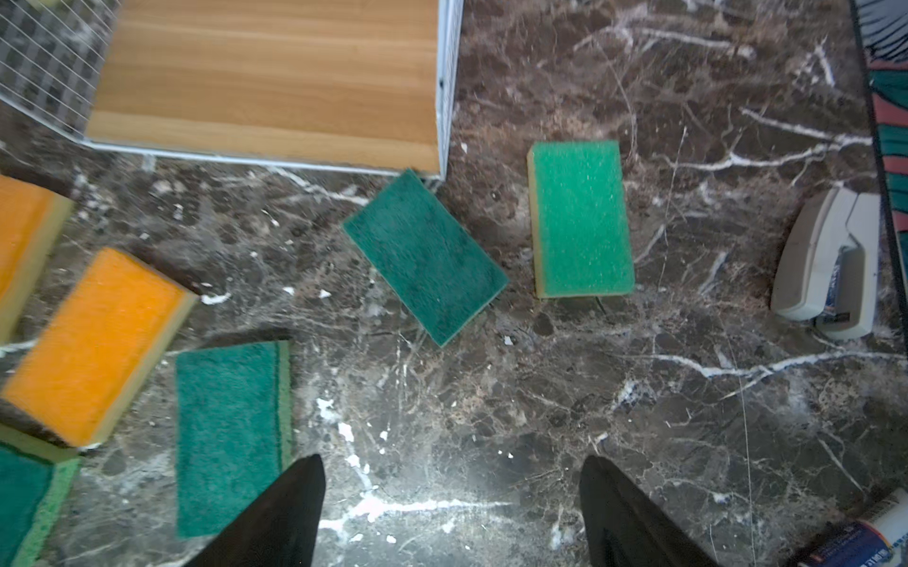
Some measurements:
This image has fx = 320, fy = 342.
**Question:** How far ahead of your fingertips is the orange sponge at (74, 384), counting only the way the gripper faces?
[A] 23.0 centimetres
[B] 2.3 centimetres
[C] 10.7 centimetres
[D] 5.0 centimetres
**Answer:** C

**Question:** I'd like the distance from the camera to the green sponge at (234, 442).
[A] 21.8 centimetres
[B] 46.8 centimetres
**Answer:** A

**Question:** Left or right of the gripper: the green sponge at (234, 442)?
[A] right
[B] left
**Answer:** B

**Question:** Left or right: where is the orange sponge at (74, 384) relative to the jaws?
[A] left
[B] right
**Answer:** A

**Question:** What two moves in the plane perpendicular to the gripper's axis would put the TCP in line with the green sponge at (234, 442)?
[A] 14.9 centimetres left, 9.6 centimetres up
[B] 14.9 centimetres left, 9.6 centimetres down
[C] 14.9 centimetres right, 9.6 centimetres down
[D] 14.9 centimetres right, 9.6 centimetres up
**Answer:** B

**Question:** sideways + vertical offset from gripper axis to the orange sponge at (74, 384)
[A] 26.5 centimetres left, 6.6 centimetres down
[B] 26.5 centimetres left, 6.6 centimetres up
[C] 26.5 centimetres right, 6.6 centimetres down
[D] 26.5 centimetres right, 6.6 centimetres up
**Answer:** A

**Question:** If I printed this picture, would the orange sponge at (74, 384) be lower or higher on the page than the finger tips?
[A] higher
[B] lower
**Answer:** A

